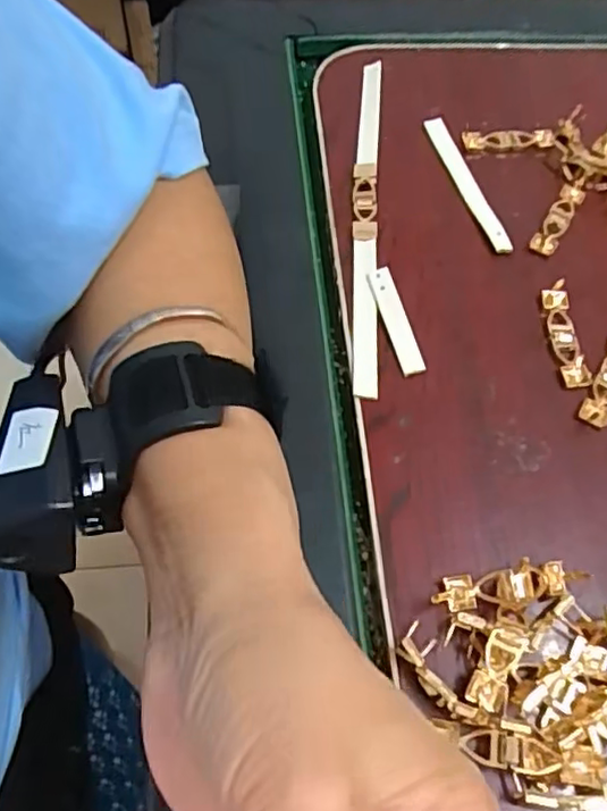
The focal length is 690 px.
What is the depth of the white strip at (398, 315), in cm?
30.6
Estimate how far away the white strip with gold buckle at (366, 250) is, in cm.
34.2
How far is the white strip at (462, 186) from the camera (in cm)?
35.2
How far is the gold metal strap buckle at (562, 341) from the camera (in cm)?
30.6
